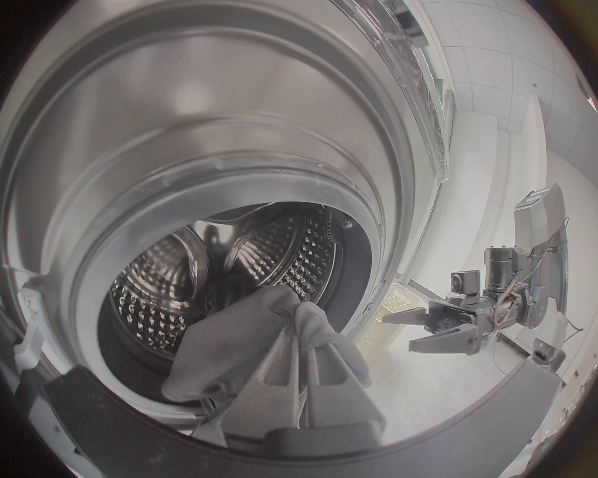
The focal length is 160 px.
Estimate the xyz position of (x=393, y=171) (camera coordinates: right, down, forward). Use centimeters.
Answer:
(8.5, -6.0, 12.6)

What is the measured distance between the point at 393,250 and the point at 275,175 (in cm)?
20.9

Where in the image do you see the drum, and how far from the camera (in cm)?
(249, 260), 39.7 cm

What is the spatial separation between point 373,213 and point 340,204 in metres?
0.050

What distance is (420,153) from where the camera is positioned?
13.5 cm

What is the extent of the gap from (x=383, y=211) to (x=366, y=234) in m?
0.034

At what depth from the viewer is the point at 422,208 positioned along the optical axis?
212 mm

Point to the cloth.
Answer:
(236, 348)

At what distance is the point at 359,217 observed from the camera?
0.397 feet

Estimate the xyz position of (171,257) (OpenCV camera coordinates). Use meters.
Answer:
(-0.286, 0.041, 0.307)

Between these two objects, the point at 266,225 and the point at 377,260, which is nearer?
the point at 377,260

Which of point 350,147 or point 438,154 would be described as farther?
point 438,154

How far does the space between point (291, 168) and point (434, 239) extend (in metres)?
2.407

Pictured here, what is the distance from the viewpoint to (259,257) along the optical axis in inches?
16.24

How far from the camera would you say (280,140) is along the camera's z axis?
6.6 centimetres

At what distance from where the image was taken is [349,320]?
0.230 metres

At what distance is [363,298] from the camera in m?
0.215

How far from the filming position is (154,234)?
4.8 centimetres

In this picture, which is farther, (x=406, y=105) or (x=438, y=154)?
(x=438, y=154)
